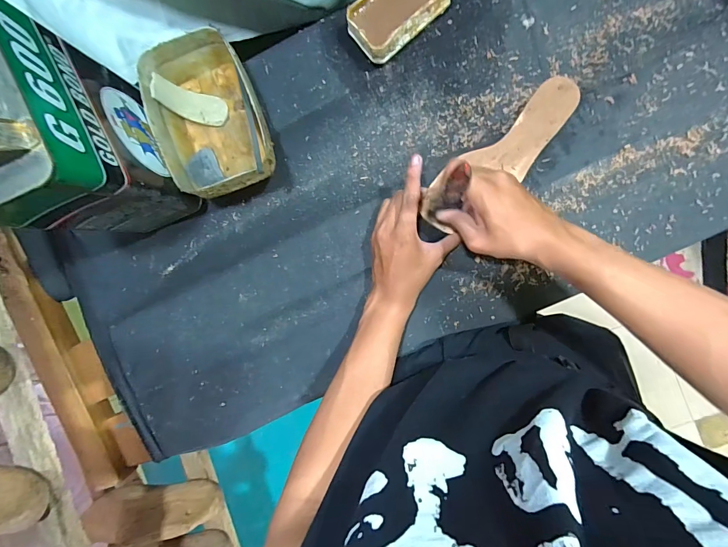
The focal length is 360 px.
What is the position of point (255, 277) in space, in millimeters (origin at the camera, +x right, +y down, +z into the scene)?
(-150, 5, 504)

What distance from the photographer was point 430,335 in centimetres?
48.6

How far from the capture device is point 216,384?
0.513 m

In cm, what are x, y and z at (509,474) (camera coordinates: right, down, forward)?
(8.9, 12.3, 22.2)

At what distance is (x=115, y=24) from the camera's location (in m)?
0.543

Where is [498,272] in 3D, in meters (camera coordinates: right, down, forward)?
(0.176, -0.001, 0.474)

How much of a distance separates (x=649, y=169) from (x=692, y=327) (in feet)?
0.849

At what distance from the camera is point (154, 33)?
0.590m

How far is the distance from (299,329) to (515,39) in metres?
0.479

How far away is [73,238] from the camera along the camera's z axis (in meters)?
0.506

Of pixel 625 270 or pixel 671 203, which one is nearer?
pixel 625 270

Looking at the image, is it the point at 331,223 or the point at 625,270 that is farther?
the point at 331,223

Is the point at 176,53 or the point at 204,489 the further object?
the point at 204,489

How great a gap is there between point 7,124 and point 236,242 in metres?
0.283

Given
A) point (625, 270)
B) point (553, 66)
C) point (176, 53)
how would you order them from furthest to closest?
point (553, 66) > point (176, 53) > point (625, 270)

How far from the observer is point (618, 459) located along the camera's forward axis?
8.96 inches

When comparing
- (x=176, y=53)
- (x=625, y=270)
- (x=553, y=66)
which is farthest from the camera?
(x=553, y=66)

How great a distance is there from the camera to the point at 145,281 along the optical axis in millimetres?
531

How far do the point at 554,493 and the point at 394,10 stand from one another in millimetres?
509

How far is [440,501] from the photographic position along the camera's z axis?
0.732ft

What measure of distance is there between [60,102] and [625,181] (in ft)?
1.982

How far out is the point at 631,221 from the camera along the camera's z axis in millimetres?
460

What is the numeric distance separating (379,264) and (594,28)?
423 millimetres
